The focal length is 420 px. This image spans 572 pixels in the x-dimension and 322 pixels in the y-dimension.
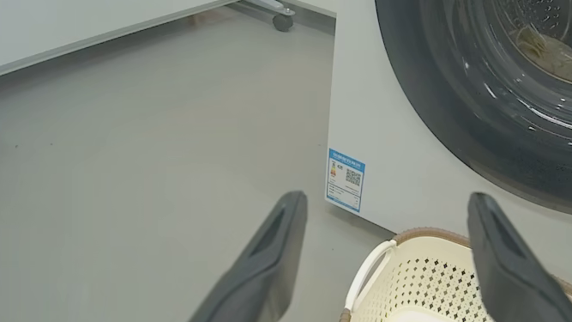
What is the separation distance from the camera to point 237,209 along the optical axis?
2.566 feet

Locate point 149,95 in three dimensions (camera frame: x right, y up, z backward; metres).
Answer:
(-0.312, 0.155, -1.078)

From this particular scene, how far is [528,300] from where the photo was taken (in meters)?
0.065

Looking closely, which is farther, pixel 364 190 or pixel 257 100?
pixel 257 100

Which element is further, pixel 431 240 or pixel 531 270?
pixel 431 240

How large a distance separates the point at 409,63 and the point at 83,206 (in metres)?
0.615

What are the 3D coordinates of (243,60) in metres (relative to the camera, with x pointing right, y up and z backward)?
(-0.114, 0.285, -1.237)

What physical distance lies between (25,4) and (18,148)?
0.351m

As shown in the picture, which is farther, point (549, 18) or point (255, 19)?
point (255, 19)

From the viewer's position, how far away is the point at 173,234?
745 mm

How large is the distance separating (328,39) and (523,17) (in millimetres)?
1002

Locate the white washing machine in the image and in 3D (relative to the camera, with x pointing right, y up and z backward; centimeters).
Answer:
(368,102), at (11.3, 8.0, -56.9)

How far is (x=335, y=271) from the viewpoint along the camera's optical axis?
664 millimetres

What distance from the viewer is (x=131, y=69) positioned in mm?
1188

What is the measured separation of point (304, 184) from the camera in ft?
2.716

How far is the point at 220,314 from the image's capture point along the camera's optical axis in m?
0.076

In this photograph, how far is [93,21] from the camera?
1.189 metres

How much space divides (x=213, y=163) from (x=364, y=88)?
16.41 inches
